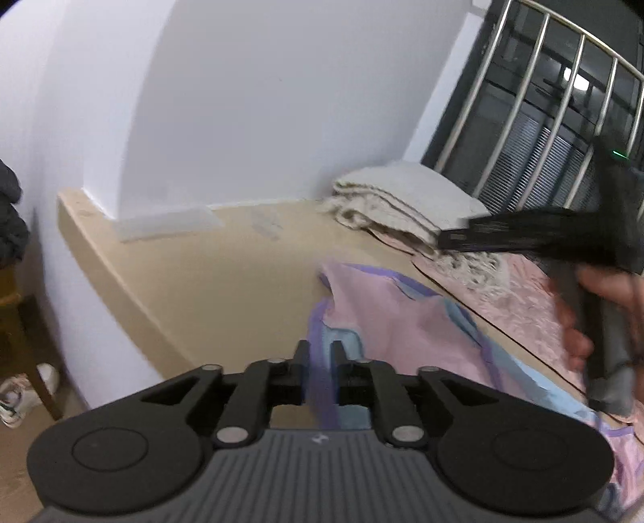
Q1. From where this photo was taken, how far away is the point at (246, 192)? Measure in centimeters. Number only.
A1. 36.8

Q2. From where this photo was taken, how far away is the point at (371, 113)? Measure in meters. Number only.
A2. 0.537

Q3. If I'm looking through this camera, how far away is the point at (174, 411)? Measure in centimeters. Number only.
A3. 6.3

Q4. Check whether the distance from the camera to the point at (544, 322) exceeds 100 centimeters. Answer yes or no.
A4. No

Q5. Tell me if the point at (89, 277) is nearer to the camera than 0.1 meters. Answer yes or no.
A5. No

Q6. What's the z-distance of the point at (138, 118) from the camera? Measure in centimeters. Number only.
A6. 18.7

